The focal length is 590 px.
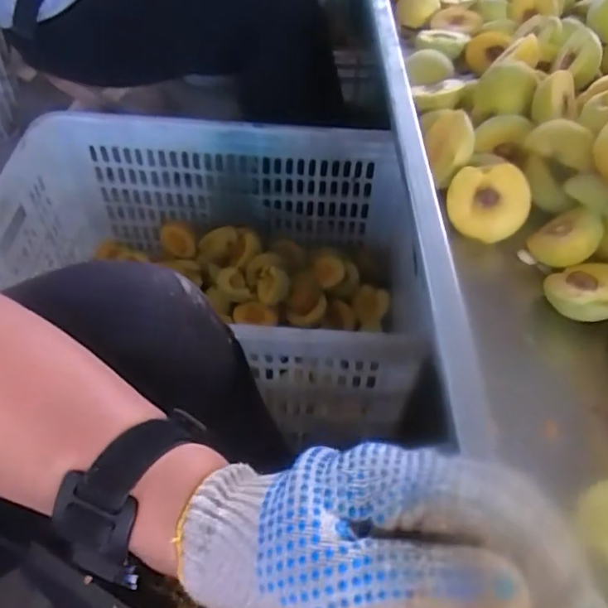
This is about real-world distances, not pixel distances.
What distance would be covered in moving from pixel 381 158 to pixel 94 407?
65.1 centimetres

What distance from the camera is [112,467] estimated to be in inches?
9.44

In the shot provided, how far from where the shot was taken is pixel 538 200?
51.1 cm

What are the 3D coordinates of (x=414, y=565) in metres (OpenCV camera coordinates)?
(0.034, 0.081, 0.183)

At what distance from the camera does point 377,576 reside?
183mm

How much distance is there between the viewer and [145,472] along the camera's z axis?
0.237 m

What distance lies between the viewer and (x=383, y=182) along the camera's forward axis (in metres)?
0.866

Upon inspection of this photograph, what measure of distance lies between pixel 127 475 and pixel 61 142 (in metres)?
0.708

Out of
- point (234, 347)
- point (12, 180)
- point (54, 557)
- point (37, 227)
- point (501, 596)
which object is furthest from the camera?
point (37, 227)

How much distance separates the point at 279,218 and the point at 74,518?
2.390 feet

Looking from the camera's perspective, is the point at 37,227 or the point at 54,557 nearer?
the point at 54,557

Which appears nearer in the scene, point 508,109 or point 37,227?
point 508,109

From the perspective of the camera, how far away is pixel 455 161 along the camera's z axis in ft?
1.668

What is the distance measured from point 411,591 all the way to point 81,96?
3.579ft

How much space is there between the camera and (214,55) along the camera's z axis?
3.290 feet

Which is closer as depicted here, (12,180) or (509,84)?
(509,84)

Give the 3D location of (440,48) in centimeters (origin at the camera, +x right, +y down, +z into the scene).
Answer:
(16.1, -30.3, 69.5)

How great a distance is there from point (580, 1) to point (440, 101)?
0.313m

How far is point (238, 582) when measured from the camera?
7.96 inches

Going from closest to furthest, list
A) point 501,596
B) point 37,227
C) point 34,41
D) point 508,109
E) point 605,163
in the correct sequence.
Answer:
1. point 501,596
2. point 605,163
3. point 508,109
4. point 37,227
5. point 34,41

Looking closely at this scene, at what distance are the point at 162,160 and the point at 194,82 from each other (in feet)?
1.158

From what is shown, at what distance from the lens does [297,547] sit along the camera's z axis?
0.190 meters

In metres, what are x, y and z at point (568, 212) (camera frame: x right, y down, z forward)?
(0.220, -0.076, 0.488)
